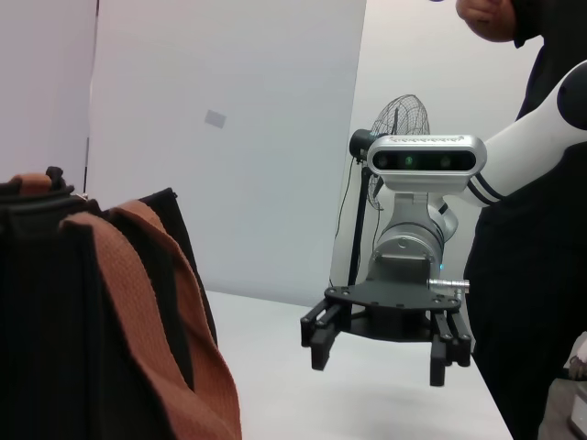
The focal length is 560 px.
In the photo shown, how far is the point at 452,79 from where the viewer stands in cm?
189.7

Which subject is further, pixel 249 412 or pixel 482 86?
pixel 482 86

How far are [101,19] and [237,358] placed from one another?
54.1 cm

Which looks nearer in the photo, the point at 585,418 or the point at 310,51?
the point at 310,51

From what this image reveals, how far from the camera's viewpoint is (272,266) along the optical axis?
86.4cm

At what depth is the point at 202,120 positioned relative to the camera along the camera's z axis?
837 millimetres

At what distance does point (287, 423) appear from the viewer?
51.0 cm

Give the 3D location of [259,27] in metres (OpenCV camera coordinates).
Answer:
(-0.040, -0.279, 0.801)

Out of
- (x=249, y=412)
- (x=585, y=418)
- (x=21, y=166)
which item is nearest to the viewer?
(x=249, y=412)

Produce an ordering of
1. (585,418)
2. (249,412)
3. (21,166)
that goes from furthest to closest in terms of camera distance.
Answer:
1. (585,418)
2. (21,166)
3. (249,412)

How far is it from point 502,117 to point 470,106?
108mm

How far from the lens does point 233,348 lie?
667 mm

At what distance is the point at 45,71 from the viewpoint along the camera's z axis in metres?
0.751

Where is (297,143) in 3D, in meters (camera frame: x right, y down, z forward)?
(0.015, -0.117, 0.825)

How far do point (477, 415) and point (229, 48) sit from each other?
0.579 metres

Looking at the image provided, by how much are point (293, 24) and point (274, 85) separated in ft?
0.290

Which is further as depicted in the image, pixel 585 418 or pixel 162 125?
pixel 585 418

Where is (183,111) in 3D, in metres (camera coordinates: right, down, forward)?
(-0.155, -0.167, 0.838)

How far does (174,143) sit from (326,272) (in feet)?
0.995

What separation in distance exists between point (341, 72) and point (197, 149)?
242 mm

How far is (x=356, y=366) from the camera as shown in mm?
662

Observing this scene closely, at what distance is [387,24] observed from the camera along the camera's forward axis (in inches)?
74.87

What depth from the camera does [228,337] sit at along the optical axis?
69.8 centimetres
